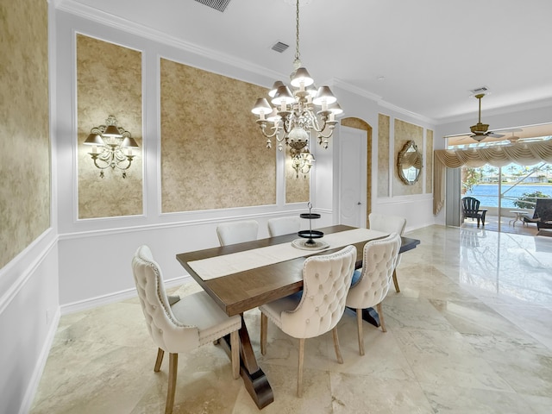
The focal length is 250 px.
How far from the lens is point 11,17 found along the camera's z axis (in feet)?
4.60

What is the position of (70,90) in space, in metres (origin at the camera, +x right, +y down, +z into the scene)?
(-2.02, -1.14, 2.43)

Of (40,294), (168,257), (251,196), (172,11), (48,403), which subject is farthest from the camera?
(251,196)

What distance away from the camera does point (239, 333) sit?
1.79 metres

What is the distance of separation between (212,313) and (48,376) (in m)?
1.27

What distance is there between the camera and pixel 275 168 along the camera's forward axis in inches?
159

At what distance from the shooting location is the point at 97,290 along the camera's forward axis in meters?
2.67

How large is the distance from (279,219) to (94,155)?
6.77ft

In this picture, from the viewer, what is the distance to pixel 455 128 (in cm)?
684

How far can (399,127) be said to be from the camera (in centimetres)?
609

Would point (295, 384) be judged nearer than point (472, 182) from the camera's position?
Yes

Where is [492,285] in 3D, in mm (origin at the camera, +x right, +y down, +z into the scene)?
(2818, 1025, 3215)

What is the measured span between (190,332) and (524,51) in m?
5.18

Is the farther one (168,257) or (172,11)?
(168,257)

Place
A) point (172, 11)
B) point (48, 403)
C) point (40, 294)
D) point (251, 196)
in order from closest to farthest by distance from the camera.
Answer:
point (48, 403)
point (40, 294)
point (172, 11)
point (251, 196)

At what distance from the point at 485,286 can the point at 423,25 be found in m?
3.27

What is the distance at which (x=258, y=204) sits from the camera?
12.7 ft

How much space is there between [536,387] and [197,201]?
11.4ft

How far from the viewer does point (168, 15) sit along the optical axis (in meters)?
2.60

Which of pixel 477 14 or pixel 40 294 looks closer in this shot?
pixel 40 294

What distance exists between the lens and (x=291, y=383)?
1.69 m

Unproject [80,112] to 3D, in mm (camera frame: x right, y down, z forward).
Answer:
(-1966, -951, 2490)

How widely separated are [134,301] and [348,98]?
15.1 feet
